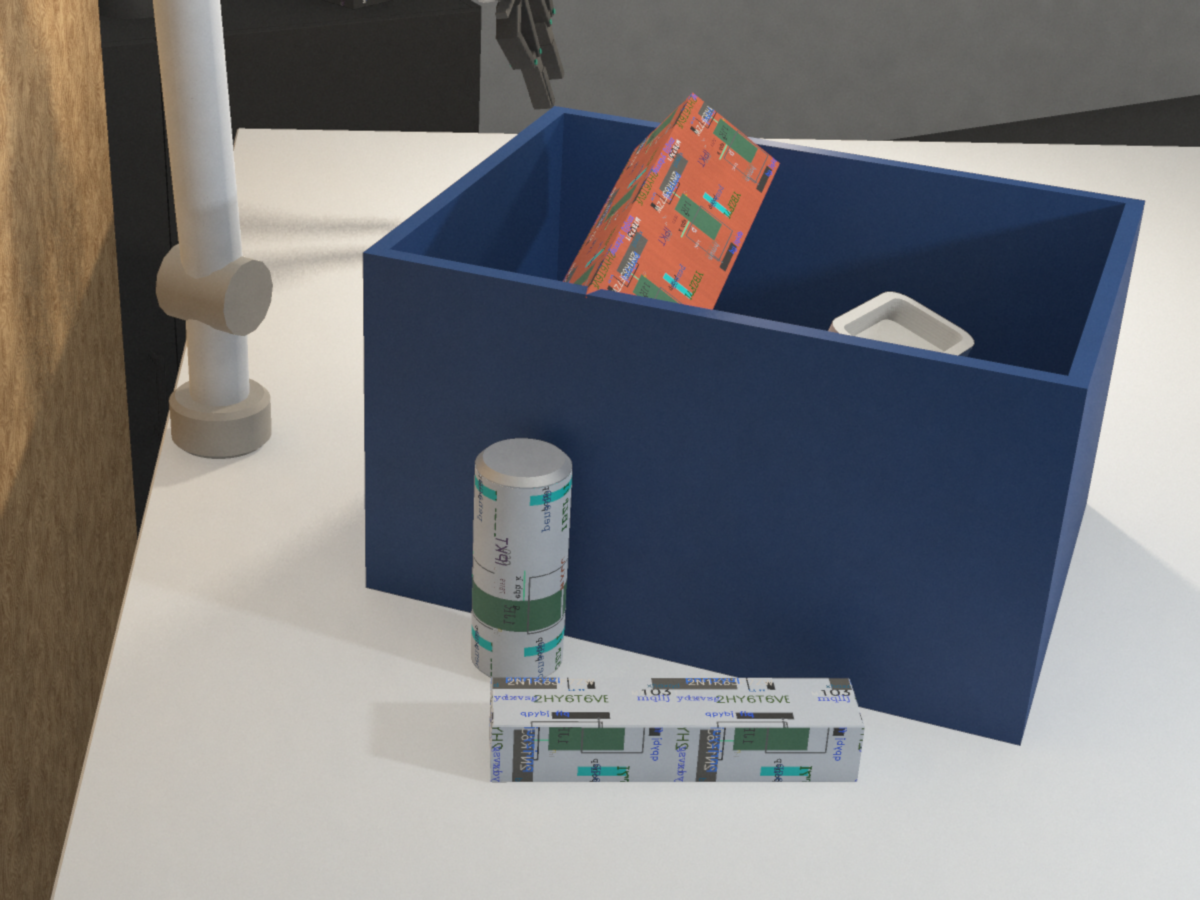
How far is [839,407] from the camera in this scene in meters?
1.003

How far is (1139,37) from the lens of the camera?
188.99 inches

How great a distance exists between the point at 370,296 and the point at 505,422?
0.104 m

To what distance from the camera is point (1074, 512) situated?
112.0 cm

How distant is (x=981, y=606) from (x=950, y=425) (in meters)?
0.107

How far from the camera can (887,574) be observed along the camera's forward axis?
1.037 metres

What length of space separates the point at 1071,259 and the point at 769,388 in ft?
1.031

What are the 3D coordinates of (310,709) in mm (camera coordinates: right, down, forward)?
(-160, 143, 1052)

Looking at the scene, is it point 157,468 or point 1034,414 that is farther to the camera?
point 157,468

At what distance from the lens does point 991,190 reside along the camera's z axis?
4.016ft

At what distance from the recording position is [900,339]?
3.760ft

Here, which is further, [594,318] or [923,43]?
[923,43]

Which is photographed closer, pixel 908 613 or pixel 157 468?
pixel 908 613

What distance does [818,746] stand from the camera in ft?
3.297

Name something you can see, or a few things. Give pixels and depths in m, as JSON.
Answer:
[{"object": "box", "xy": [674, 730], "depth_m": 0.994}]

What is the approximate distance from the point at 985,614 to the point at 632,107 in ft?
10.559

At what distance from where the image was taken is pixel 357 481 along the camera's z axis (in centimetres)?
128.3

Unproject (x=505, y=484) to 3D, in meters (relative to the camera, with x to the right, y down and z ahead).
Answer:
(-0.051, 0.018, 1.020)
